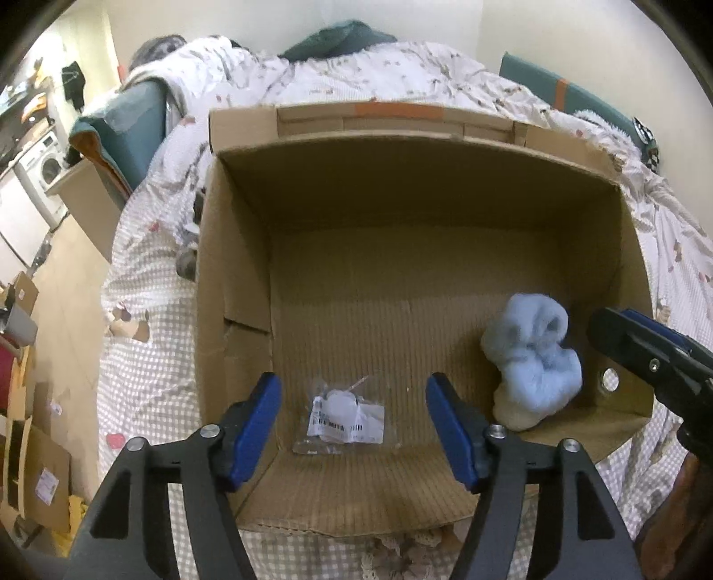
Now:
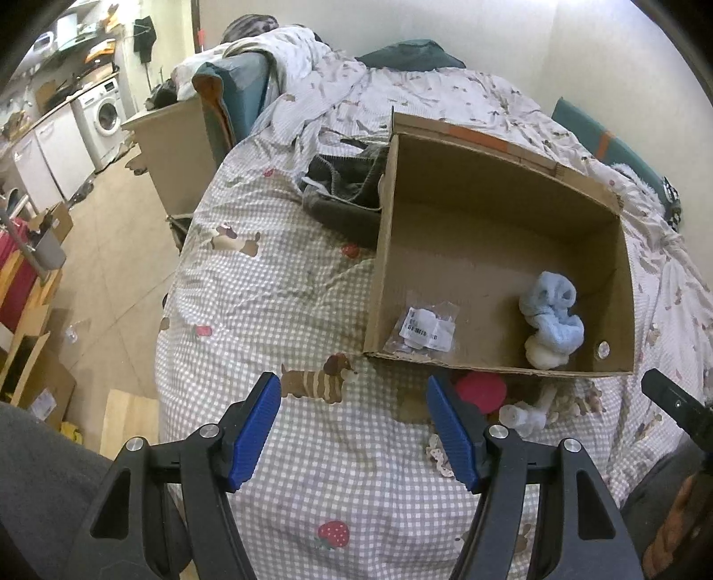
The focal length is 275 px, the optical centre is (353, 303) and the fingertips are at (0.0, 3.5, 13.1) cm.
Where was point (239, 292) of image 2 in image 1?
[137, 393]
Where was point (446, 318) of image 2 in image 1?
[371, 401]
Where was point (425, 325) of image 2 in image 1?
[340, 419]
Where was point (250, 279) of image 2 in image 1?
[145, 374]
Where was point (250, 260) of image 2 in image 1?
[143, 348]
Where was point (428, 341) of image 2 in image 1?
[349, 435]
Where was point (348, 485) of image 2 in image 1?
out of view
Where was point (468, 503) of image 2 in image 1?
out of view
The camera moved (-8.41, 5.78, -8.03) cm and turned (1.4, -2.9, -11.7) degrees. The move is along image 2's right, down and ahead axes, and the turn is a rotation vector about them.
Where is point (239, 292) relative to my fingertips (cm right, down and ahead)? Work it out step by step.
Same point in image 1: (137, 393)
Lens distortion: too large to triangulate
Depth by eye ≈ 27.8 cm
Right of the camera ≈ -12.2 cm
Down from the camera ≈ -1.1 cm
Offset = (right, down, depth) - fingertips = (-12.2, -1.1, 27.8) - (0.0, 3.5, 13.1) = (-12.2, -4.6, 14.7) cm
Would the fingertips close on that exact spot? no
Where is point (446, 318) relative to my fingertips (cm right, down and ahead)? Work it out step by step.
Same point in image 1: (371, 401)
Lens distortion: small
Without the rotation = (371, 401) rotated by (-1.4, 2.9, 11.7) degrees = (364, 412)
Shift in y = 412 - 318 = 94 px
Pixels from centre = 412 - 303 = 109 px
Depth = (focal length × move down - pixels from centre × move ahead) / shift = (275 × 5.78 - 109 × (-8.03)) / 94 = (1589.5 - (-875.27)) / 94 = 2464.77 / 94 = 26.2 cm
Right of the camera ≈ 9.2 cm
Down from the camera ≈ 1.5 cm
Offset = (right, down, depth) - fingertips = (9.2, 1.5, 26.2) - (0.0, 3.5, 13.1) = (9.2, -2.0, 13.1) cm
Would the fingertips close on that exact spot? no
